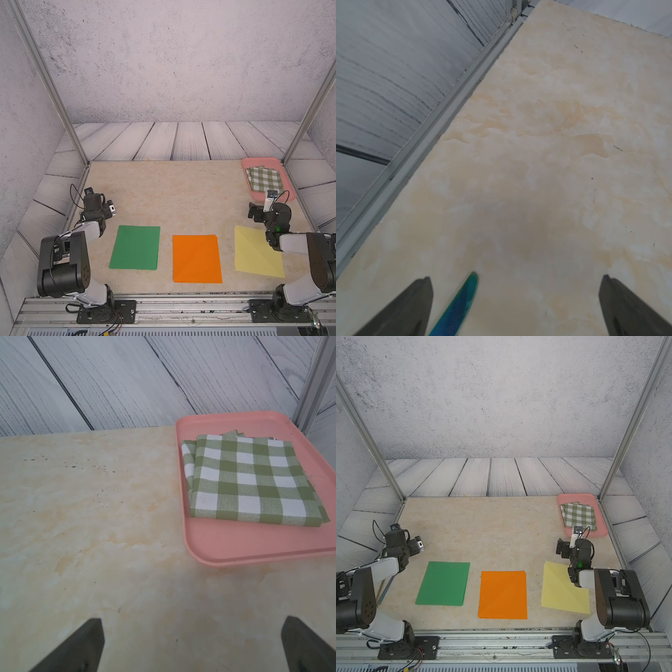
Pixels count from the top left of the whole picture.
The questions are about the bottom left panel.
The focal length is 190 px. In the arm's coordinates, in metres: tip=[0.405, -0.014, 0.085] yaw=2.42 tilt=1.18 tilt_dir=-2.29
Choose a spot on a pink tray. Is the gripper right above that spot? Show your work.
Pink tray: at (272, 545)
Spot straight below the gripper: (196, 646)
Gap right in the picture ≈ 0.081 m
Gap up in the picture ≈ 0.085 m
Picture right, in the arm's axes = (cos(yaw), sin(yaw)) = (cos(2.42), sin(2.42)) = (-0.751, 0.661)
Picture up, in the arm's axes = (-sin(yaw), cos(yaw)) = (-0.661, -0.751)
Move = gap right × picture right + gap up × picture up = 0.081 × (-0.751, 0.661) + 0.085 × (-0.661, -0.751) = (-0.117, -0.010) m
New position = tip + move = (0.405, -0.014) + (-0.117, -0.010) = (0.288, -0.024) m
Length of the move = √((-0.117)² + (-0.010)²) = 0.117 m
Lined up (within 0.02 m)? 0.117 ≥ 0.02, so no
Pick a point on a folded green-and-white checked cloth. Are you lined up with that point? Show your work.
Folded green-and-white checked cloth: at (252, 481)
Spot straight below the gripper: (196, 646)
Gap right in the picture ≈ 0.071 m
Gap up in the picture ≈ 0.164 m
Picture right, in the arm's axes = (cos(yaw), sin(yaw)) = (cos(2.42), sin(2.42)) = (-0.751, 0.661)
Picture up, in the arm's axes = (-sin(yaw), cos(yaw)) = (-0.661, -0.751)
Move = gap right × picture right + gap up × picture up = 0.071 × (-0.751, 0.661) + 0.164 × (-0.661, -0.751) = (-0.162, -0.076) m
New position = tip + move = (0.405, -0.014) + (-0.162, -0.076) = (0.243, -0.090) m
Length of the move = √((-0.162)² + (-0.076)²) = 0.179 m
Lined up (within 0.02 m)? 0.179 ≥ 0.02, so no
